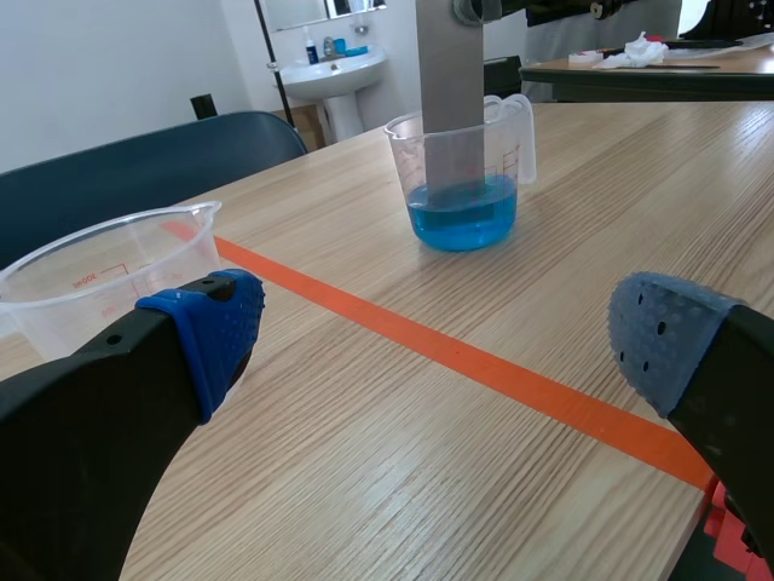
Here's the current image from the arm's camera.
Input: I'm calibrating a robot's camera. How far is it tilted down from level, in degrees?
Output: 29
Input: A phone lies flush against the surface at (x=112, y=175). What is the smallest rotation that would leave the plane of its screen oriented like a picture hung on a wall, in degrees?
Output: 37
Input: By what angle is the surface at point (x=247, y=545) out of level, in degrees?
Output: 0
